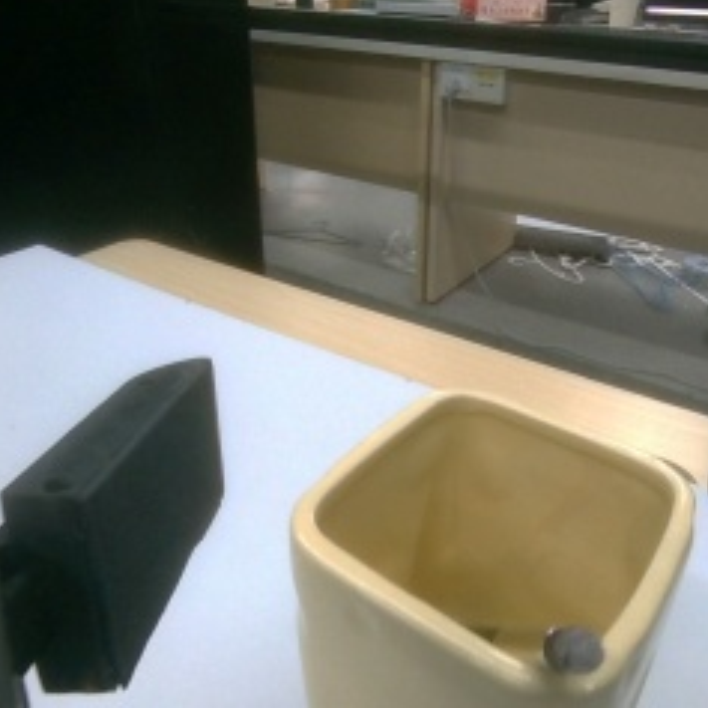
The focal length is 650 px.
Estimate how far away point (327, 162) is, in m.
1.808
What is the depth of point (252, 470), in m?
0.333
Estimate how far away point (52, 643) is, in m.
0.065
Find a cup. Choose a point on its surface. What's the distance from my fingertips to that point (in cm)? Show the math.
Where the fingertips would meet: pixel (459, 400), depth ~ 11.2 cm
Cup: pixel (479, 587), depth ~ 22.5 cm
Forward = object depth - fingertip depth = 22.5 - 11.2 = 11.3 cm
Right of the fingertips ~ 1.6 cm
Down from the fingertips ~ 7.3 cm
Straight-line distance = sqrt(forward**2 + right**2 + down**2) = sqrt(11.3**2 + 1.6**2 + 7.3**2) = 13.5 cm
